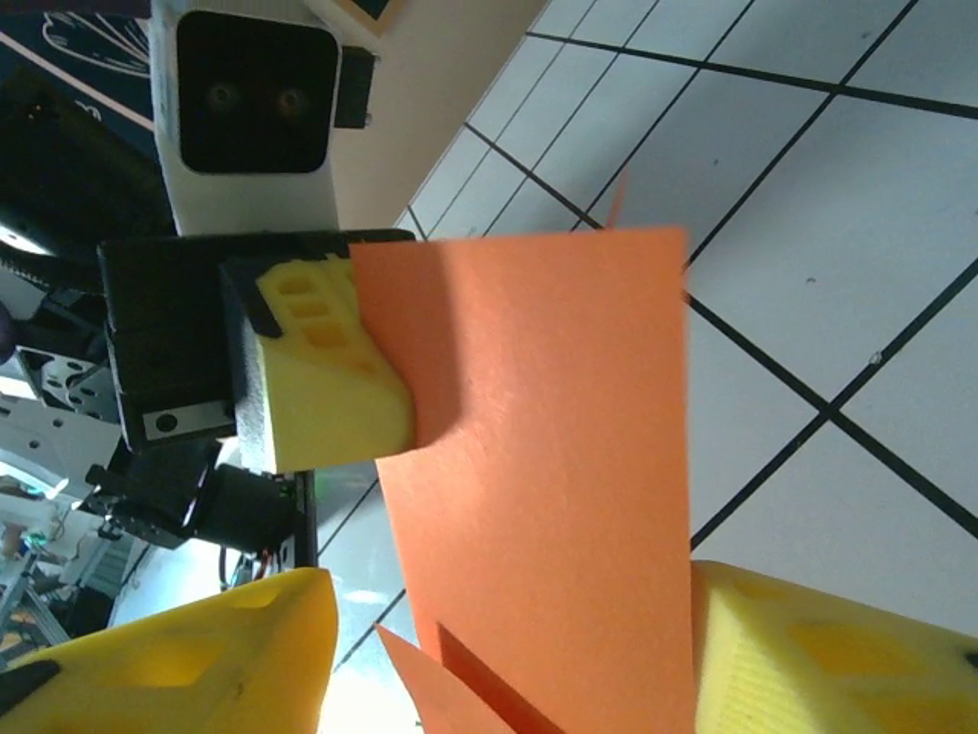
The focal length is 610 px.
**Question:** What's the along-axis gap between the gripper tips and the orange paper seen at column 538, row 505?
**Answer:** ~12 mm

